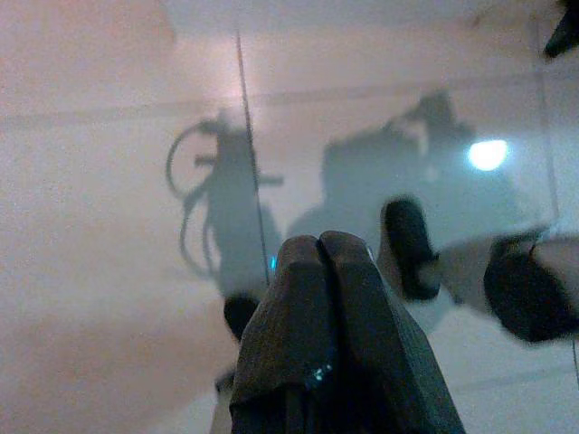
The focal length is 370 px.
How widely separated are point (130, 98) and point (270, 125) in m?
0.232

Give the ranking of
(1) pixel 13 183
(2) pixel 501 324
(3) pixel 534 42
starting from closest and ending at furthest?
(2) pixel 501 324
(1) pixel 13 183
(3) pixel 534 42

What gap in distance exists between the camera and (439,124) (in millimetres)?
665

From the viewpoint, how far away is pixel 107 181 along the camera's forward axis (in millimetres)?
599

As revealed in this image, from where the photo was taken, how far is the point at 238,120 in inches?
24.34

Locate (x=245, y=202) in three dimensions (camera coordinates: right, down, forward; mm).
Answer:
(-84, -23, 626)

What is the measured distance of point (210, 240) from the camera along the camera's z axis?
0.623 meters

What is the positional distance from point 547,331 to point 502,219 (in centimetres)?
45.5

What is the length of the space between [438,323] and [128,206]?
1.926 feet

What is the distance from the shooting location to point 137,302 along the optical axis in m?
0.616

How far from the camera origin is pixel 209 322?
2.077 feet

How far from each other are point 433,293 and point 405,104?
33.8cm

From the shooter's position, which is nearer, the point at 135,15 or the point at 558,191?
the point at 135,15

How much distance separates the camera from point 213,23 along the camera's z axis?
0.603 meters

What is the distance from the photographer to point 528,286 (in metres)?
0.305

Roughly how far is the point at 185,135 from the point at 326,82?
0.256m

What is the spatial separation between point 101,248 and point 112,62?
30.5 centimetres

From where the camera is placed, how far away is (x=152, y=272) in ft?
2.020

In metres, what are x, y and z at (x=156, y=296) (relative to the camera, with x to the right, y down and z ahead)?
(-0.234, 0.135, 0.619)

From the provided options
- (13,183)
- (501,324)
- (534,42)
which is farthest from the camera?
(534,42)

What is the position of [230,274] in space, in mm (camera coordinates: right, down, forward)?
(-112, 101, 636)

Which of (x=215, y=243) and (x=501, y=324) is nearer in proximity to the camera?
(x=501, y=324)
